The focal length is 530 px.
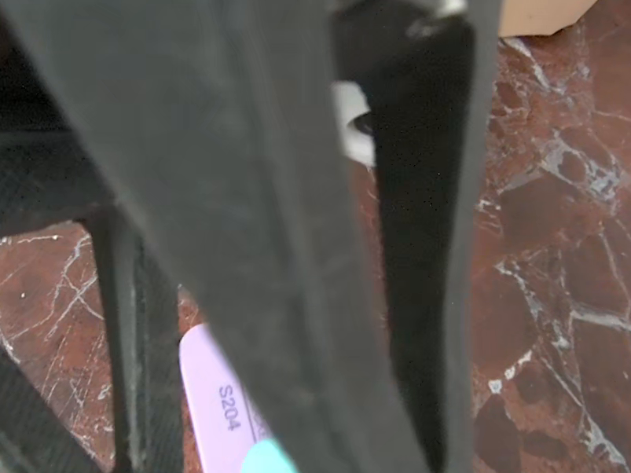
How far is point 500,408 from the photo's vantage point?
0.738 feet

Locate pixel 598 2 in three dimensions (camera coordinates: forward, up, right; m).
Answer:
(0.373, 0.153, 0.198)

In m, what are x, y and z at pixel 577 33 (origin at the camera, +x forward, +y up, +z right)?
(0.354, 0.127, 0.174)

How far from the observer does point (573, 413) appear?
0.228m

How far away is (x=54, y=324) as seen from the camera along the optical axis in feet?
0.697

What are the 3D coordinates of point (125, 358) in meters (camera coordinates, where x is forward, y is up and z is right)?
(0.102, -0.022, -0.037)

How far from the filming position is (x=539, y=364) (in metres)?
0.236

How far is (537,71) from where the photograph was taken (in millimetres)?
330

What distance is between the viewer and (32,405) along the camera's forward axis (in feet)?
0.272

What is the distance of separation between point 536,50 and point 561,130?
63mm

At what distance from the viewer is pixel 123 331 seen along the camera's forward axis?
0.103 meters

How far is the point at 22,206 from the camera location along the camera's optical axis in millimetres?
90

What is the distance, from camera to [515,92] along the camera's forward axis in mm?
317
